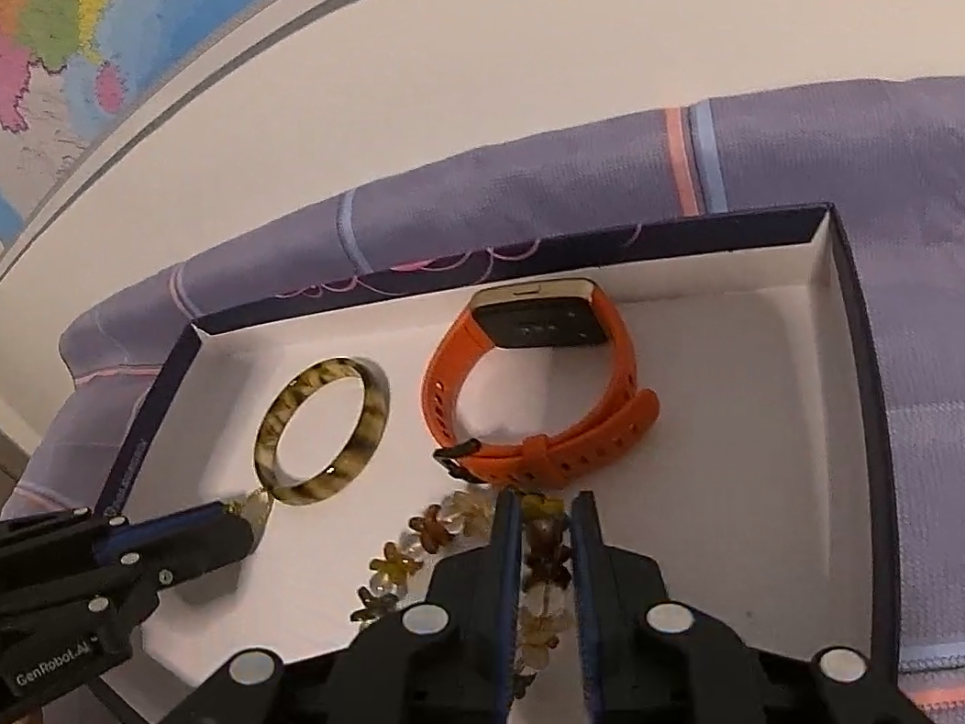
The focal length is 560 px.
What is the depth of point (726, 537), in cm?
12.8
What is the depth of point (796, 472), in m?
0.13
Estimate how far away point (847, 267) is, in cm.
12.6
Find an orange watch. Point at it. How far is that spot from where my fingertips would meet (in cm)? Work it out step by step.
Where the fingertips would meet: pixel (544, 523), depth ≈ 12.9 cm
Orange watch: pixel (568, 312), depth ≈ 16.9 cm
Ahead = object depth - fingertip depth = 16.9 - 12.9 = 4.0 cm
Right of the fingertips ≈ 0.7 cm
Down from the fingertips ≈ -5.3 cm
Distance = √(ahead² + right² + down²) = √(4.0² + 0.7² + (-5.3)²) = 6.7 cm
